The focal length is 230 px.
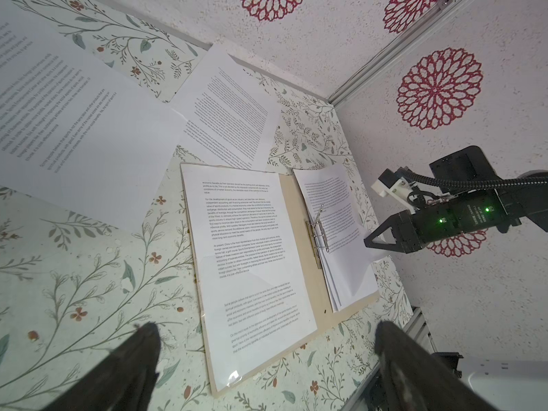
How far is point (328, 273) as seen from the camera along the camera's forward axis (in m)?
0.503

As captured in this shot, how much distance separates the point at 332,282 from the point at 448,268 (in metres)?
0.433

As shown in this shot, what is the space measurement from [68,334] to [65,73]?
0.301 meters

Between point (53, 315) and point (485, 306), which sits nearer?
point (53, 315)

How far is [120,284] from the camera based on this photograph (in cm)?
26.0

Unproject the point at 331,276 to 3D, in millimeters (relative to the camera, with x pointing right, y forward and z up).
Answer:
(125, 507, -146)

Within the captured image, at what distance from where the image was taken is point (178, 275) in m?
0.304

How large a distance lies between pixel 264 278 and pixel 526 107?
73.1 centimetres

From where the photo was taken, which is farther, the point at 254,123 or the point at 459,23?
the point at 459,23

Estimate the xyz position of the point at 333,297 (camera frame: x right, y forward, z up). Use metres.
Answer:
(0.124, 0.485, -0.182)

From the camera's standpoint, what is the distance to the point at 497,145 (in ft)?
1.960

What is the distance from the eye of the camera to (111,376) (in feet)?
0.221

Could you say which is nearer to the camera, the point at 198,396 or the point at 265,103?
the point at 198,396

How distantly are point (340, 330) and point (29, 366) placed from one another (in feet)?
1.490

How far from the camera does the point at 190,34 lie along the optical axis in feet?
1.660

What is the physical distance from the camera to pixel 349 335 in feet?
1.583

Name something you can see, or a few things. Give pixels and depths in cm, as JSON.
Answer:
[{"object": "tan folder", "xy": [318, 288], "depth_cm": 46.5}]

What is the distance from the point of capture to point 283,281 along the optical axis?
413 millimetres
